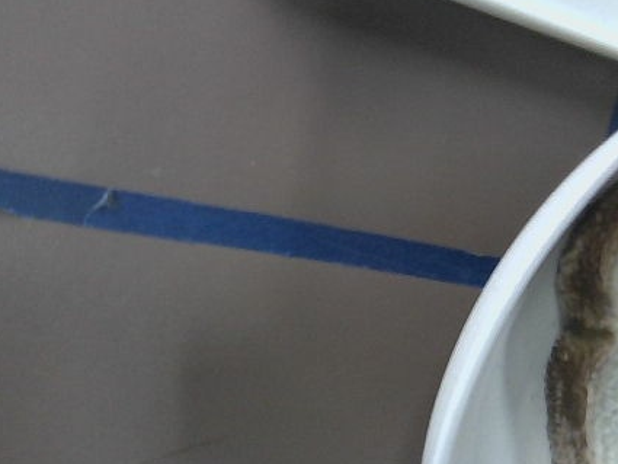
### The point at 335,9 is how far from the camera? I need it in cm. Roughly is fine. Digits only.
18

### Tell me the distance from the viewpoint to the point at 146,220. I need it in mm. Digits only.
180

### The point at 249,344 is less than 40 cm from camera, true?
Yes.

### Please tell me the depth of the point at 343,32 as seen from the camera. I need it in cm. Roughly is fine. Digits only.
18

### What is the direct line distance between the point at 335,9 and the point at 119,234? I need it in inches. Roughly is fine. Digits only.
3

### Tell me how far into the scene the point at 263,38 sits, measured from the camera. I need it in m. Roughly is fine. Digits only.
0.18

